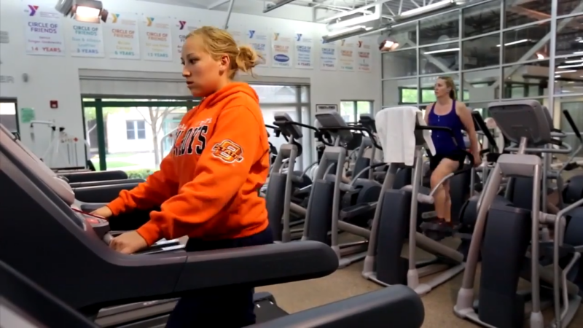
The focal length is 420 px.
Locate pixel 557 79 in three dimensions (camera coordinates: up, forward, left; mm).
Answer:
(1534, 7625, -4840)

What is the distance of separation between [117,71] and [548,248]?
7.16 meters

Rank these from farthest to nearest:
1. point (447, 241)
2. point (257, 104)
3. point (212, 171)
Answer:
1. point (447, 241)
2. point (257, 104)
3. point (212, 171)

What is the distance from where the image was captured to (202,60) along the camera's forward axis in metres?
1.31

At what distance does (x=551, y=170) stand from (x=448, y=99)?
126 centimetres

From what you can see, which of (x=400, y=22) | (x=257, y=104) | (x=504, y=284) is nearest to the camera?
(x=257, y=104)

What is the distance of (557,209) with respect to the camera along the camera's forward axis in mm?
3596

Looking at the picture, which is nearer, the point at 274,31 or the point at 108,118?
the point at 108,118

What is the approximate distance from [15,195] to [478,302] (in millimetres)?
2830

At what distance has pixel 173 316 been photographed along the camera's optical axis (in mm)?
1242

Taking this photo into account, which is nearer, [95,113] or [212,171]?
[212,171]

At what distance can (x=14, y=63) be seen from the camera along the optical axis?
668cm

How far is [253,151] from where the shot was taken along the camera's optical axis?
1207 millimetres

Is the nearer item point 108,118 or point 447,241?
point 447,241

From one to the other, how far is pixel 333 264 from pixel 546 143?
2.20 m

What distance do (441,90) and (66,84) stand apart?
6150 mm

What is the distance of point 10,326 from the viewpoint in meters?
0.61

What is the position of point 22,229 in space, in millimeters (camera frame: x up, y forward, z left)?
(-118, 758, 486)

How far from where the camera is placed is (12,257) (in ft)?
2.47

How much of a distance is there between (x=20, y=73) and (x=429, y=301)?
22.8ft

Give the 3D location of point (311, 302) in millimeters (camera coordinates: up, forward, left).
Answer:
(-1070, 3242, -155)

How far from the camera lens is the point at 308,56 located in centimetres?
980

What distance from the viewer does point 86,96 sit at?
7.46 metres
